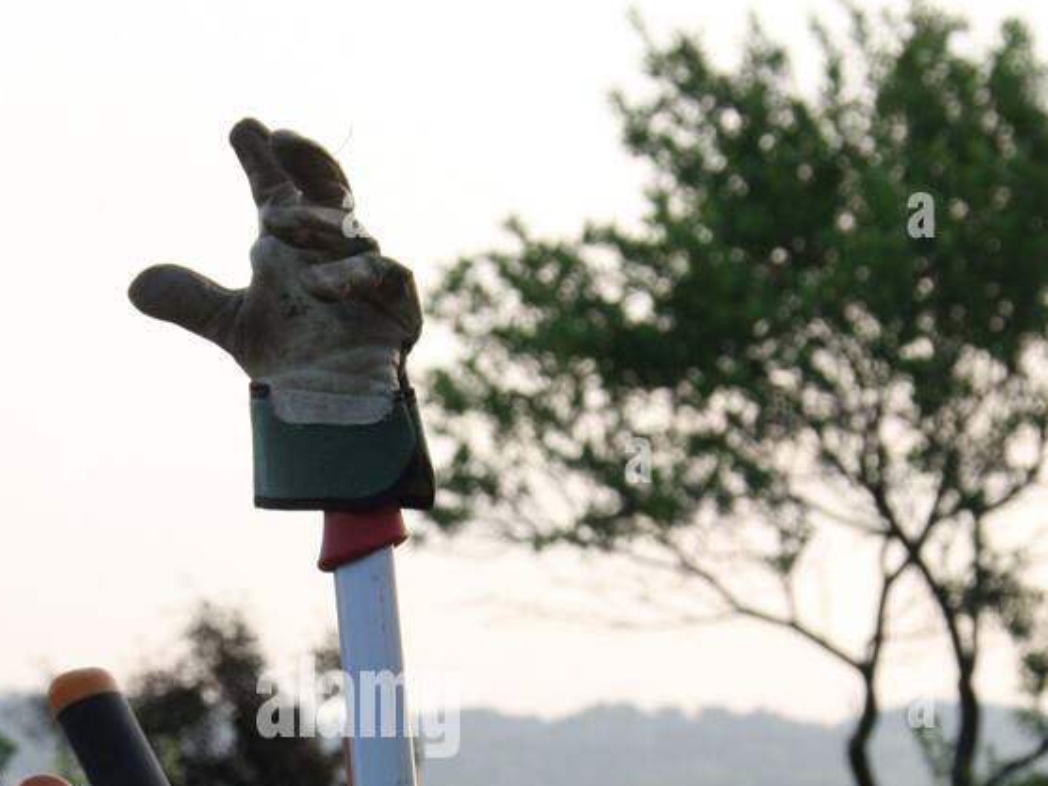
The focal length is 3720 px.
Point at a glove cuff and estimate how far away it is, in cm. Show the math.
Pixel: (342, 458)
Opposite edges: (257, 455), (432, 464)
Span in pixels = √((432 - 257)² + (464 - 455)²) = 175 px
Physical span ≈ 11.3 cm
Depth = focal length · physical span / span in pixels = 3720 · 11.3 / 175 = 240.2 cm
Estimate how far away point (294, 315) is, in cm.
239.7
